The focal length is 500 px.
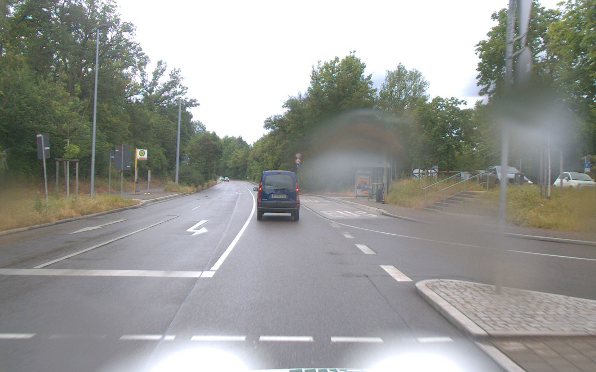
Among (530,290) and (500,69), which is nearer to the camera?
(530,290)

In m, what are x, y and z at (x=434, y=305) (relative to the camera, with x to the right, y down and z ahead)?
(1.63, 1.44, 6.18)

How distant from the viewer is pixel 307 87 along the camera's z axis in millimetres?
62914

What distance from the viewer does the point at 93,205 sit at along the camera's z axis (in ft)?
65.9

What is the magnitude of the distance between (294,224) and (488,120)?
15.5 meters

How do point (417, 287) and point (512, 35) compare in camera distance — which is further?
point (417, 287)

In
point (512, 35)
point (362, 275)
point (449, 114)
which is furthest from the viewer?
point (449, 114)

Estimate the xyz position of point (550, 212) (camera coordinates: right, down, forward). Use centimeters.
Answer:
(844, 96, 1708)

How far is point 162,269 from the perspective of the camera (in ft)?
27.9

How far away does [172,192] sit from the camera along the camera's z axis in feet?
142

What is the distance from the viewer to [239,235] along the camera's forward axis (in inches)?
531

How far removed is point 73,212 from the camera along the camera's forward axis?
17703 millimetres

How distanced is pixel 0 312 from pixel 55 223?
11.2m

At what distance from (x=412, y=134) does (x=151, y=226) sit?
17049 millimetres

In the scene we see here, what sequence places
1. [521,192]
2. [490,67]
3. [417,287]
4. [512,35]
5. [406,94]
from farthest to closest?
[406,94]
[490,67]
[521,192]
[417,287]
[512,35]

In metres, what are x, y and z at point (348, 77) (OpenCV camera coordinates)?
(5.59, -12.33, 61.53)

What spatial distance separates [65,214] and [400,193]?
2061 cm

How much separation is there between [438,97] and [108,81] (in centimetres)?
3419

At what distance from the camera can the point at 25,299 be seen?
6.23 m

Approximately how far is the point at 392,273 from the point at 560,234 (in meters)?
7.63

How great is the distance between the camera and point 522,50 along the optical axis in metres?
6.19

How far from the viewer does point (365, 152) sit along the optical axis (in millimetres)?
50802
